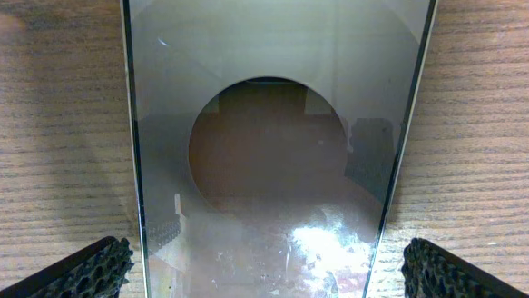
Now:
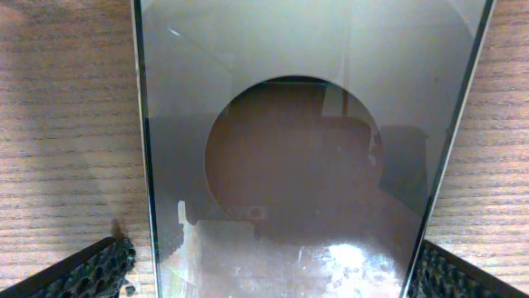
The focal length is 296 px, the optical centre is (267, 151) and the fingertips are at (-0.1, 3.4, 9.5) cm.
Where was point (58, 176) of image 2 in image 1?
[53, 172]
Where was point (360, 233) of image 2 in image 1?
[330, 218]
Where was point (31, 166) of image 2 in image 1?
[25, 162]
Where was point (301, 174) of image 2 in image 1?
[276, 166]
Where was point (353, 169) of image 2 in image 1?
[322, 160]
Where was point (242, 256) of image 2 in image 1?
[224, 242]
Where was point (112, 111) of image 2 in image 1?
[102, 110]
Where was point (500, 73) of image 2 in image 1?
[448, 74]
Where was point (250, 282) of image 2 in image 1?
[232, 266]
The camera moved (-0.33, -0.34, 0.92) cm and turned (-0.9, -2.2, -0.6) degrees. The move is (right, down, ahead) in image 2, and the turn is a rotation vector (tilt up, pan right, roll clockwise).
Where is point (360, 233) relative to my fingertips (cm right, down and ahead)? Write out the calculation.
In image 1: (330, 218)
Lens distortion: small
Without the rotation = (330, 218) rotated by (0.9, 2.2, 0.6) degrees = (341, 214)
Shift in x = 341 - 360 = -19 px
Pixels from centre = 341 - 267 = 74 px
Depth = (focal length · move right - pixels from centre · move ahead) / shift = (296 · (-0.33) - 74 · 0.92) / (-19) = (-97.68 - 68.08) / (-19) = -165.76 / (-19) = 8.7 cm
Right of the camera = (x - centre x) · depth / focal length = (360 - 267) · 8.7 / 296 = 2.7 cm
Down from the camera = (y - centre y) · depth / focal length = (233 - 151) · 8.7 / 296 = 2.4 cm
Offset = (right, down, depth) - fingertips = (2.7, 2.4, 8.7) - (-0.1, 3.4, 9.5) = (2.8, -1.0, -0.8) cm
Between the fingers? maybe
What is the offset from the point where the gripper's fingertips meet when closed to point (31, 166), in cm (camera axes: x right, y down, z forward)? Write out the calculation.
In image 1: (25, 162)
Lens distortion: small
Without the rotation = (25, 162) rotated by (0.9, 2.2, 0.6) degrees = (43, 155)
Shift in x = 43 - 31 = 12 px
Pixels from centre = 43 - 267 = -224 px
Depth = (focal length · move right - pixels from centre · move ahead) / shift = (296 · (-0.33) - (-224) · 0.92) / 12 = (-97.68 - (-206.08)) / 12 = 108.4 / 12 = 9.0 cm
Right of the camera = (x - centre x) · depth / focal length = (31 - 267) · 9.0 / 296 = -7.2 cm
Down from the camera = (y - centre y) · depth / focal length = (166 - 151) · 9.0 / 296 = 0.5 cm
Offset = (right, down, depth) - fingertips = (-7.2, 0.5, 9.0) - (-0.1, 3.4, 9.5) = (-7.1, -2.9, -0.5) cm
Between the fingers? no
